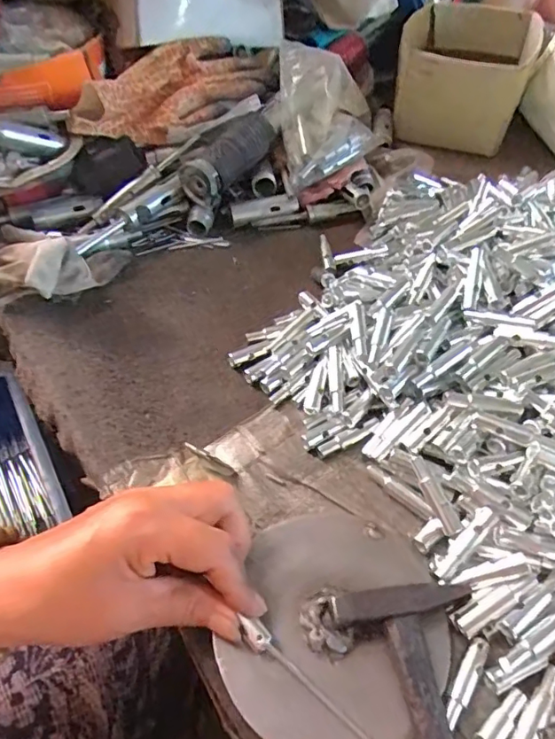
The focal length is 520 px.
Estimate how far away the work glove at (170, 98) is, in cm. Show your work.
Endpoints: (90, 136), (258, 53)
Real span ≈ 19.1 cm
Span in the image = sqrt((258 - 90)^2 + (136 - 53)^2) = 187 px
Distance = focal length * real span / span in the image = 520 * 19.1 / 187 = 53.1 cm
